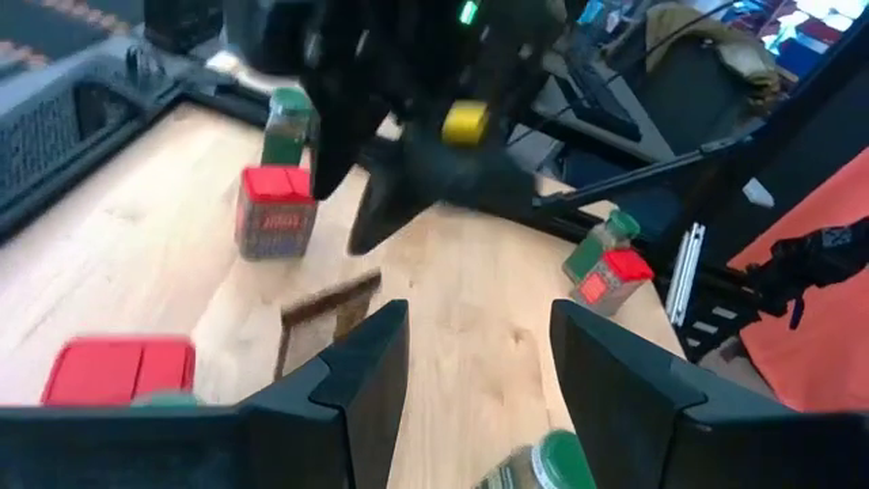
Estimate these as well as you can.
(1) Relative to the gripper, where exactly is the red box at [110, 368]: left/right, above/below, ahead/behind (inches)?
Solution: Left 7.4 inches / down 3.4 inches / forward 4.0 inches.
